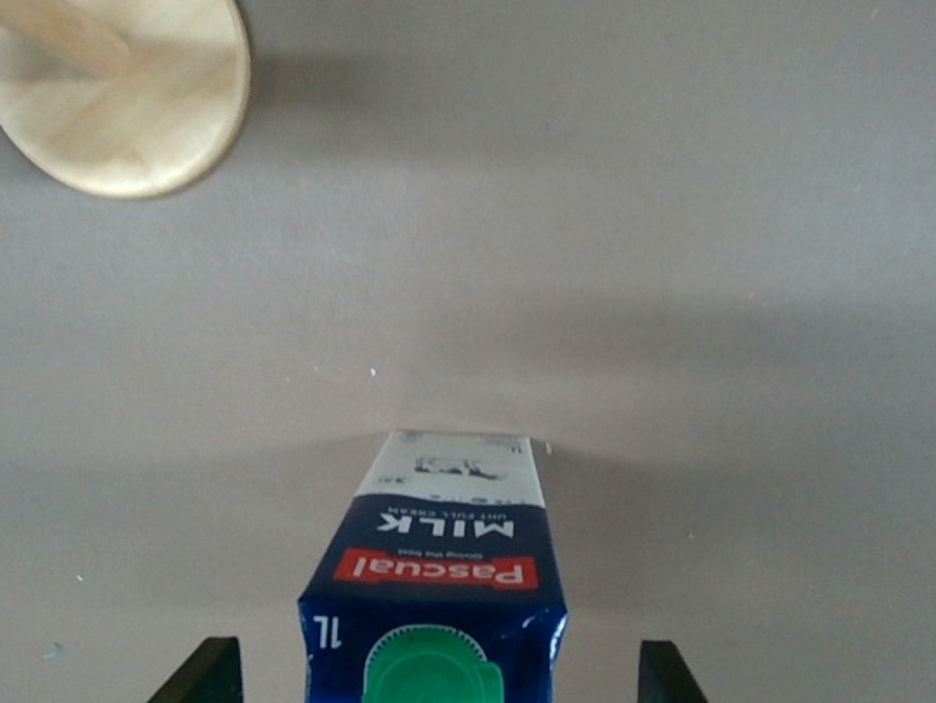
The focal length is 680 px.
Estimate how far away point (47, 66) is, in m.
0.31
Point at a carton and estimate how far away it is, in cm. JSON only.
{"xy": [432, 608], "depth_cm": 17.9}
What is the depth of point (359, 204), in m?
0.34
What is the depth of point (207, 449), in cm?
36.6
